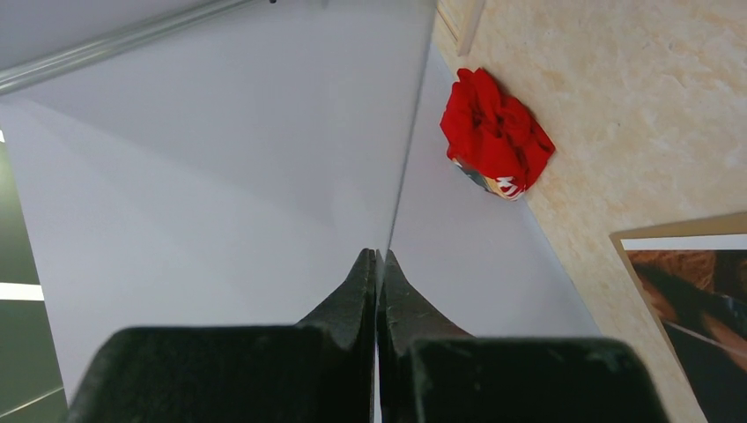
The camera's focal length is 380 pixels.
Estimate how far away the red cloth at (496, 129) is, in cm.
62.4
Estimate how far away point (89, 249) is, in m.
0.757
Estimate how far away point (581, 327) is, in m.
0.724
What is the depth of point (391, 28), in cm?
88.7
